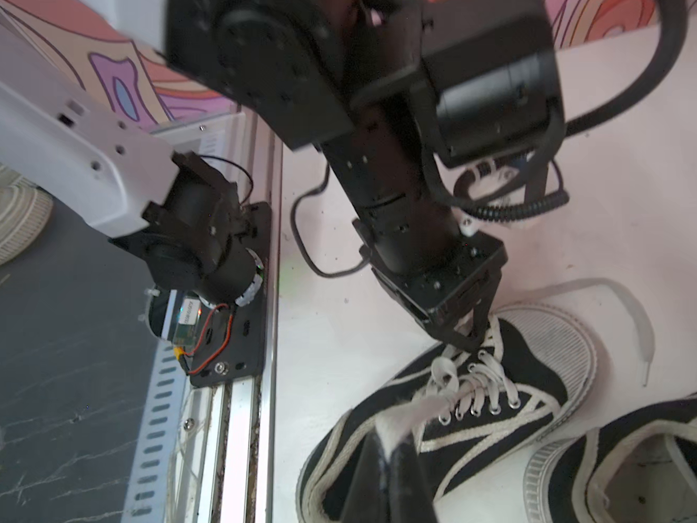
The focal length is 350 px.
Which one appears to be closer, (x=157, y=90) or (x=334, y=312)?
(x=334, y=312)

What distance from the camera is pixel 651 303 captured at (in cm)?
28.1

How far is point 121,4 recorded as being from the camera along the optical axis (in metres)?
0.131

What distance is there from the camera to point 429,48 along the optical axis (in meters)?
0.137

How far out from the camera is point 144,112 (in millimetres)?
596

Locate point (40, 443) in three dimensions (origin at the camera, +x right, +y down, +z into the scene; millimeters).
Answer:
(-287, 160, 385)

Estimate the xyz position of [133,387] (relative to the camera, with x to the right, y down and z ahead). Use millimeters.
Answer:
(-207, 114, 386)

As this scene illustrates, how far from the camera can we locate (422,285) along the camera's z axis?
22.3cm

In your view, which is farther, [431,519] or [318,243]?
[318,243]

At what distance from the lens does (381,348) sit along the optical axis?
33.6 cm

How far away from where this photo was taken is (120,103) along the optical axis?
584 mm

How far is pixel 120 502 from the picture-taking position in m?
0.338

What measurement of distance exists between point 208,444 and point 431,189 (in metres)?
0.292

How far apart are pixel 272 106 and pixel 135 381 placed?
0.342 meters

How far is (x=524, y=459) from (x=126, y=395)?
0.370 metres

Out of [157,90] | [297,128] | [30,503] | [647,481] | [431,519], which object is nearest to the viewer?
[431,519]

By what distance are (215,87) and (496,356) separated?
247 millimetres
